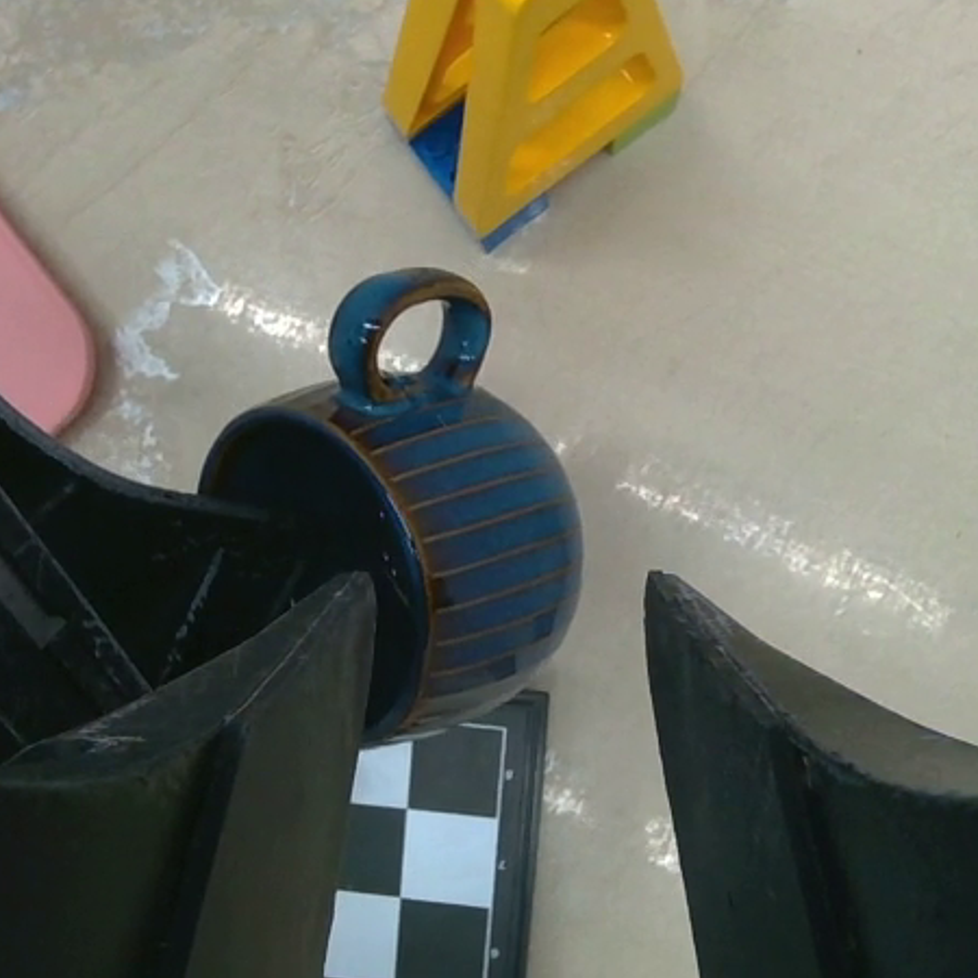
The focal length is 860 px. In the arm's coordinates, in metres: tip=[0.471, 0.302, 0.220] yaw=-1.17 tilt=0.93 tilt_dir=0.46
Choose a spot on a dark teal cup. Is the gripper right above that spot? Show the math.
Dark teal cup: pixel (427, 485)
Going straight down, the gripper lands at: (519, 582)
Error right in the image ~ -0.016 m
Error up in the image ~ 0.020 m
Image right, in the arm's axes = (cos(yaw), sin(yaw)) = (cos(-1.17), sin(-1.17)) = (0.390, -0.921)
Image up, in the arm's axes = (-sin(yaw), cos(yaw)) = (0.921, 0.390)
Move = error right * image right + error up * image up = -0.016 * (0.390, -0.921) + 0.020 * (0.921, 0.390) = (0.012, 0.023) m
Goal = tip + move = (0.471, 0.302) + (0.012, 0.023) = (0.483, 0.325) m
Length of the move = sqrt(0.012**2 + 0.023**2) = 0.026 m
Lined up (within 0.02 m)? 0.026 >= 0.02, so no
